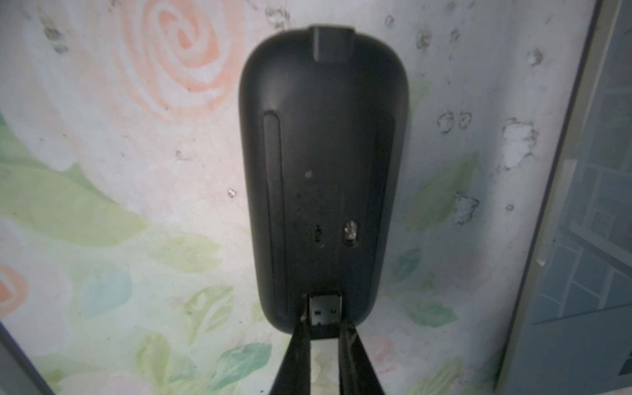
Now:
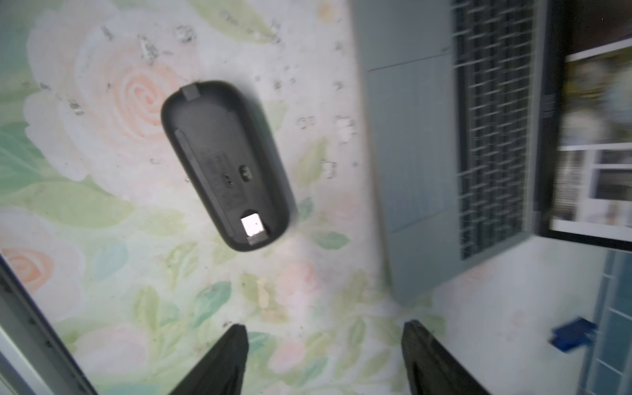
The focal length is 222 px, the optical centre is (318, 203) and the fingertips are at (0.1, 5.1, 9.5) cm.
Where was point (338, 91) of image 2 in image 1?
[533, 68]
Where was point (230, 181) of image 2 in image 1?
[321, 235]
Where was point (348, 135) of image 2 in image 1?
[519, 156]
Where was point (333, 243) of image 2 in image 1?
[432, 318]
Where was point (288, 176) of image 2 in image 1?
[394, 212]
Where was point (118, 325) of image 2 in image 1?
[114, 372]
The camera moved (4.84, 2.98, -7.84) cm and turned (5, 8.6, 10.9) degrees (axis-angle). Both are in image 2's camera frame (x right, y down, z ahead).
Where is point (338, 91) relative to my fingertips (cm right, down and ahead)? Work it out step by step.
Match in image 1: (533, 68)
Lens distortion: small
Without the rotation = (533, 68) rotated by (-5, -8.6, -10.9) degrees = (446, 77)
Disparity in x = 446 − 338 = 108 px
Pixels from centre = 446 − 318 = 128 px
Depth = (focal length × move right − pixels from centre × move ahead) ÷ disparity = (222 × 4.84 − 128 × (-7.84)) ÷ 108 = (1074.48 − (-1003.52)) ÷ 108 = 2078 ÷ 108 = 19.2 cm
Right of the camera ≈ 1.7 cm
Down from the camera ≈ -9.0 cm
From the fingertips = (right, down, depth) − fingertips = (1.7, -9.0, 19.2) − (0.1, 5.1, 9.5) = (1.6, -14.1, 9.7) cm
Between the fingers? no
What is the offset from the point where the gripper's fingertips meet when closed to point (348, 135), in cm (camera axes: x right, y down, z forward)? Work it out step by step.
Match in image 1: (519, 156)
Lens distortion: small
Without the rotation = (519, 156) rotated by (-5, -8.6, -10.9) degrees = (454, 150)
Disparity in x = 454 − 348 = 106 px
Pixels from centre = 454 − 318 = 136 px
Depth = (focal length × move right − pixels from centre × move ahead) ÷ disparity = (222 × 4.84 − 136 × (-7.84)) ÷ 106 = (1074.48 − (-1066.24)) ÷ 106 = 2140.72 ÷ 106 = 20.2 cm
Right of the camera ≈ 2.8 cm
Down from the camera ≈ -5.8 cm
From the fingertips = (right, down, depth) − fingertips = (2.8, -5.8, 20.2) − (0.1, 5.1, 9.5) = (2.7, -10.9, 10.7) cm
Between the fingers? no
